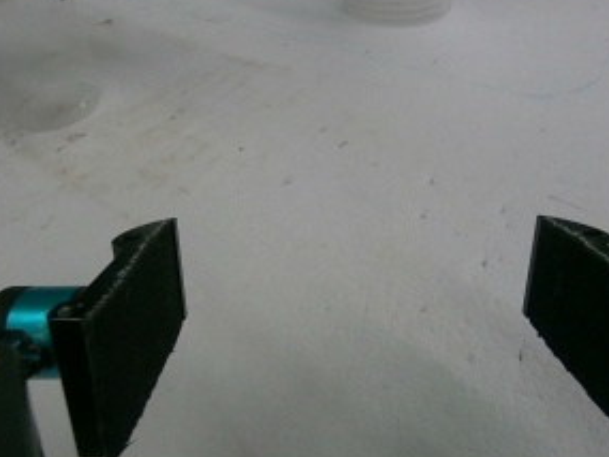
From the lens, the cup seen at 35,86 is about 0.212 m away.
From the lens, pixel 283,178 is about 0.186 m away.
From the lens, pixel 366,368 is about 0.126 m away.
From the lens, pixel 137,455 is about 0.115 m away.
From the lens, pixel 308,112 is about 0.219 m away.
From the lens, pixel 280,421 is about 0.118 m away.
